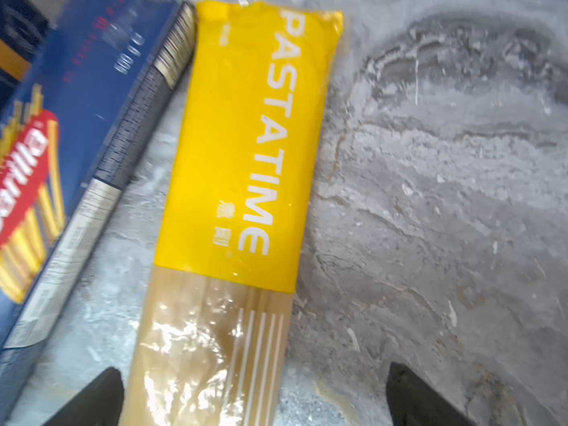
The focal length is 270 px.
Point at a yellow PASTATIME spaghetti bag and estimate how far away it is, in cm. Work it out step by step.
Pixel: (204, 380)
Edges: (161, 230), (299, 254)
Apparent size = √((299 − 161)² + (254 − 230)²) = 140 px
Real size ≈ 7.5 cm
Distance = focal length × real size / apparent size = 270 × 7.5 / 140 = 14.5 cm
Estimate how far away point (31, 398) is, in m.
0.172
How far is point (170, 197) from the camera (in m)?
0.147
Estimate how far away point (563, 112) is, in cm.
15.5
